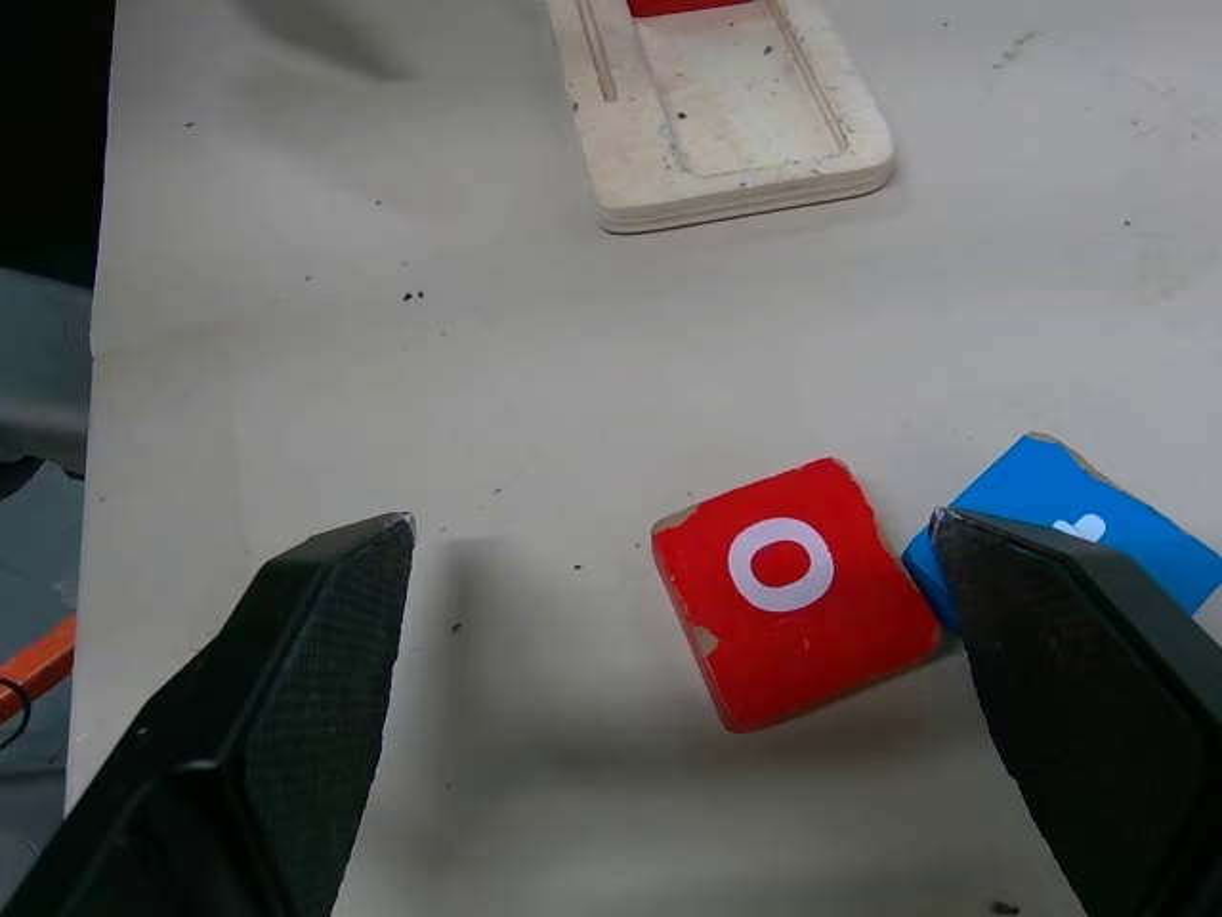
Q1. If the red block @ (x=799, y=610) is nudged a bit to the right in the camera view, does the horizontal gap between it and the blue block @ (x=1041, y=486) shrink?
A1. yes

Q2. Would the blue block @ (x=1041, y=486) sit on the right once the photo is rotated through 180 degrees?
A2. no

